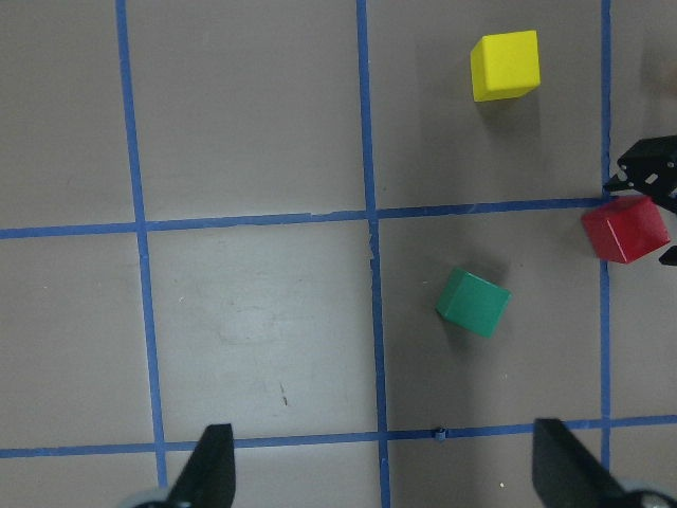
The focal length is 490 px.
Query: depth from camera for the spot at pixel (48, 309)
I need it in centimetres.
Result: 51.1 cm.
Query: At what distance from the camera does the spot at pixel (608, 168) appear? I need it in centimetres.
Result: 50.0 cm.
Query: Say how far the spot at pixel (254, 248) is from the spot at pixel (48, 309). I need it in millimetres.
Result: 226 mm.
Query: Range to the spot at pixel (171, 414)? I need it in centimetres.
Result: 52.3 cm.
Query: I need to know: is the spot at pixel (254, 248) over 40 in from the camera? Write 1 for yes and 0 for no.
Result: 0
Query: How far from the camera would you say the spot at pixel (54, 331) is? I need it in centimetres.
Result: 51.4 cm.
